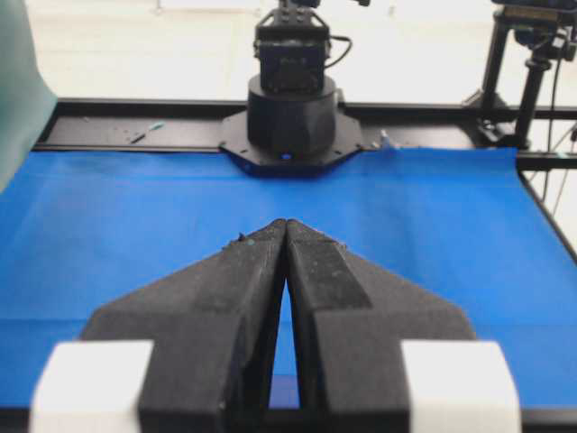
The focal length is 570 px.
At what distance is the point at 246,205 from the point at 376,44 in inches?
107.19

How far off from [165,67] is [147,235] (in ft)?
8.330

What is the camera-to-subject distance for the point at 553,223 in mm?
668

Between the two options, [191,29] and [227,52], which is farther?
[191,29]

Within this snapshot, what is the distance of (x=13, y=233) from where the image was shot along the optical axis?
646 millimetres

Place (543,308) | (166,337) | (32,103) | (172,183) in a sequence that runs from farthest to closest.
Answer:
(32,103)
(172,183)
(543,308)
(166,337)

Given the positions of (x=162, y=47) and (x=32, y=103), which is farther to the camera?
(x=162, y=47)

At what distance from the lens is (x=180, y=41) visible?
3401 mm

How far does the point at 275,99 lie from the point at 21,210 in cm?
33.9

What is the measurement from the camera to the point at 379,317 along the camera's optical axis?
0.285 ft

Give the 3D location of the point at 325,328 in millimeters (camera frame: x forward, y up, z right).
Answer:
(86, -17, 7)

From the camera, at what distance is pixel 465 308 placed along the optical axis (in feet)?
1.805

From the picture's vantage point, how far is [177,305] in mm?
95

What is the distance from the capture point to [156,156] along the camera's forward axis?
0.784 m

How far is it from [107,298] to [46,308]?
57 mm

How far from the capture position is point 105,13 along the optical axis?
389.5cm

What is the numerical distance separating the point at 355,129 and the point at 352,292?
0.742 m

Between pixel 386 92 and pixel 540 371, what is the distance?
222.2 cm

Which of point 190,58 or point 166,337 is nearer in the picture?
point 166,337

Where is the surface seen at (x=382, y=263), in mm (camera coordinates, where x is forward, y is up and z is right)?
(607, -54, 110)

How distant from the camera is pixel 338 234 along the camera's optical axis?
0.651m

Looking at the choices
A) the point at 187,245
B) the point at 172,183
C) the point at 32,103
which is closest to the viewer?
the point at 187,245

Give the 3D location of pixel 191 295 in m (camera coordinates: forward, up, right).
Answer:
(0.100, -0.014, -0.015)
